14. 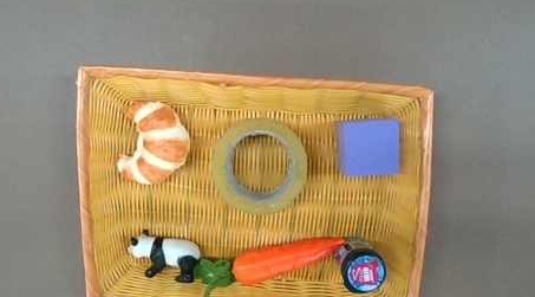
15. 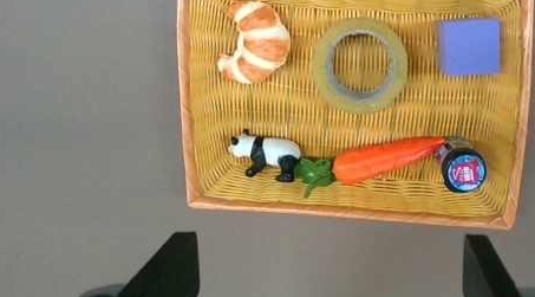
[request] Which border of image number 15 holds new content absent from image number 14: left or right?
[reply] left
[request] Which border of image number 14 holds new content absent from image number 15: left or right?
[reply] right
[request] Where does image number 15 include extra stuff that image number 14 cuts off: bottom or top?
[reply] bottom
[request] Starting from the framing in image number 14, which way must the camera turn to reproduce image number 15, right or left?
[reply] left
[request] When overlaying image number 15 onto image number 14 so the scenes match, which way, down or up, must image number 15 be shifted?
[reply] down
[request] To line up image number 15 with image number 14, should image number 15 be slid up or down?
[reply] down
